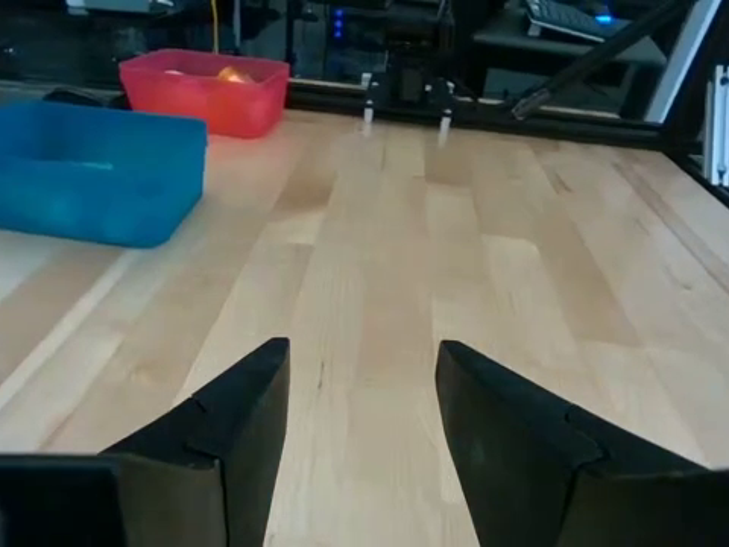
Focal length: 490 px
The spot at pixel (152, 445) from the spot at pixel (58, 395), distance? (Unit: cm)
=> Roughly 23.8 centimetres in a straight line.
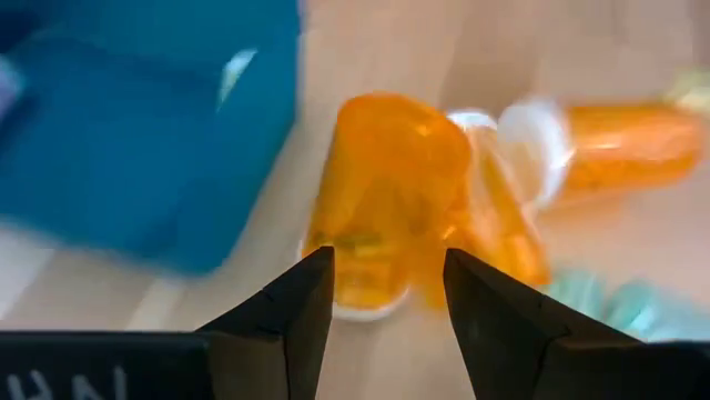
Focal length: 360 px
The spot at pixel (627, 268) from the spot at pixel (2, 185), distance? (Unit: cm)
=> Roughly 28.6 centimetres in a straight line.
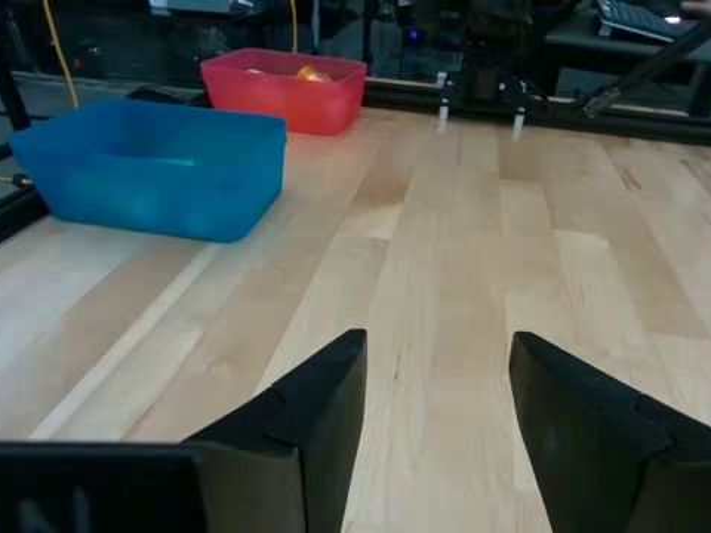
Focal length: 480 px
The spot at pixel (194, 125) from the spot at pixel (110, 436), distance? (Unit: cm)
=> Roughly 31.4 centimetres in a straight line.
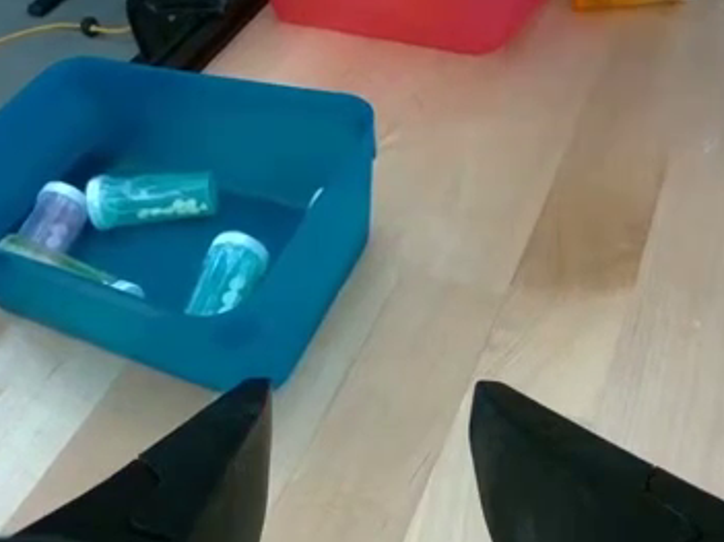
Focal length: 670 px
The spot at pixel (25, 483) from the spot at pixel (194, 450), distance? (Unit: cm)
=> Roughly 22.4 centimetres in a straight line.
